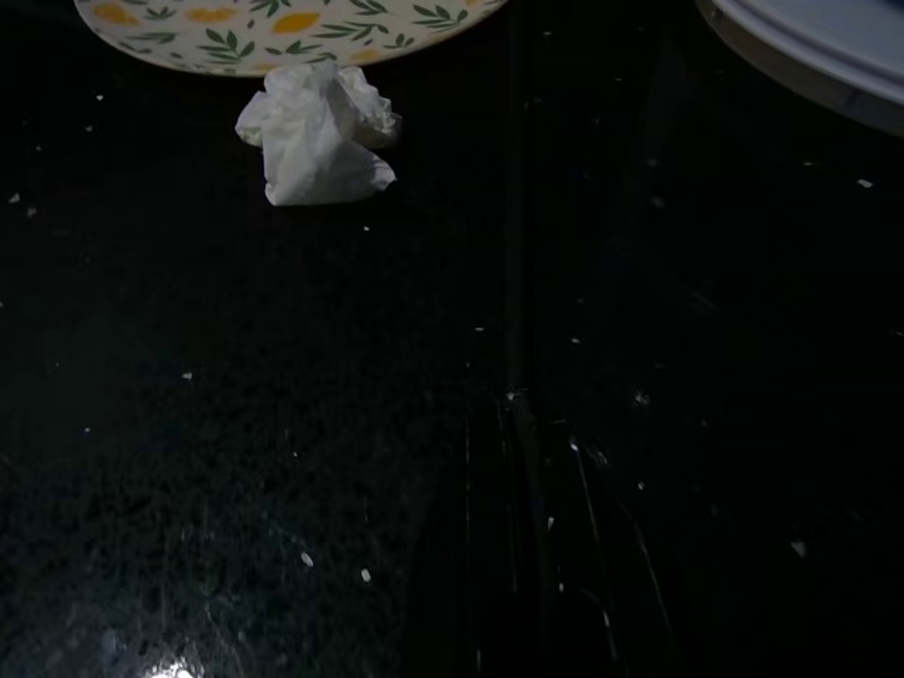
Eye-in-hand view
<question>How wide is the crumpled tissue, for grasping purposes? Reply in plain English.</question>
<answer>About 5.3 cm, judging by the image.</answer>
<question>From the camera's point of view, is the crumpled tissue or the patterned plate farther away? Reply in plain English.</question>
<answer>The more distant is the patterned plate.</answer>
